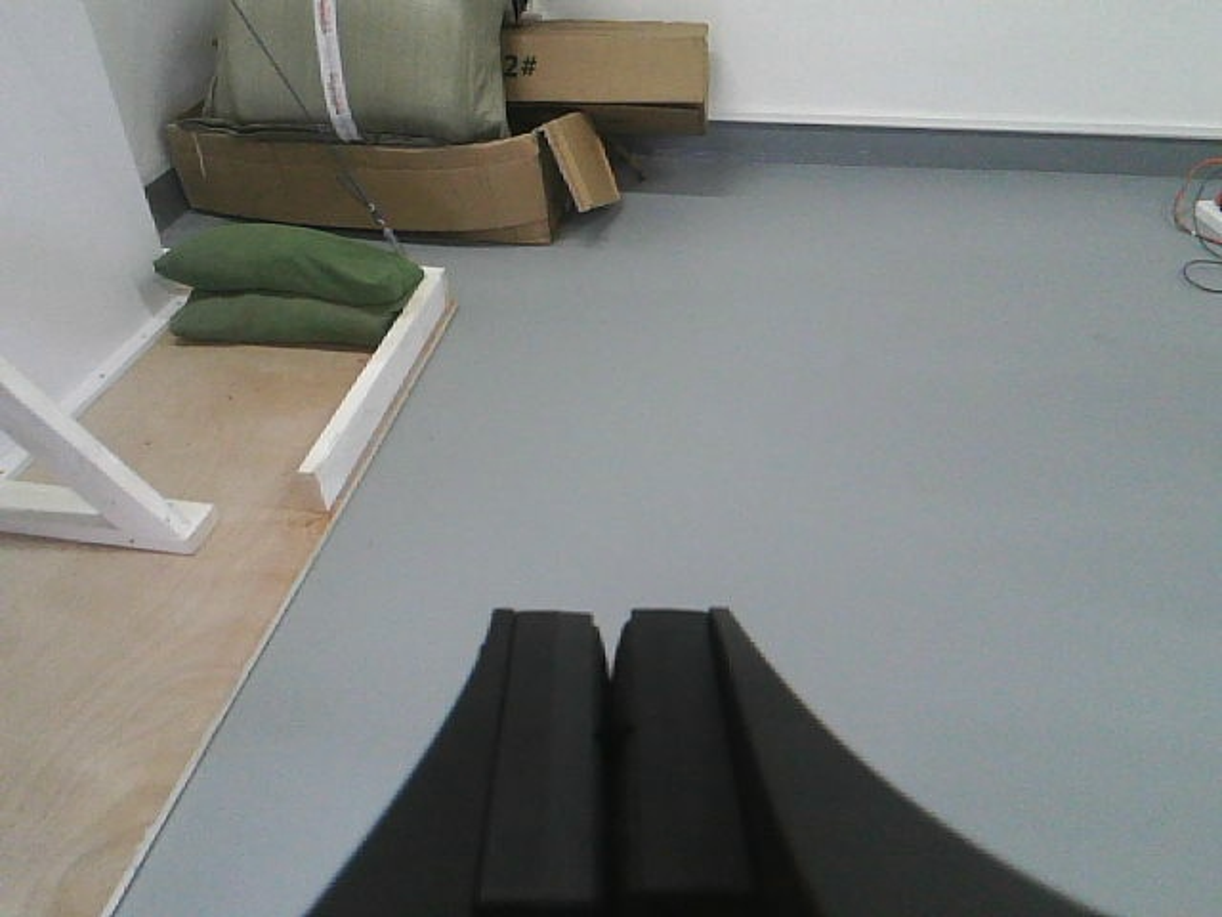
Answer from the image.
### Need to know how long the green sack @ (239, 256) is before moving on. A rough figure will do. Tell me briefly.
Probably 0.5 m.

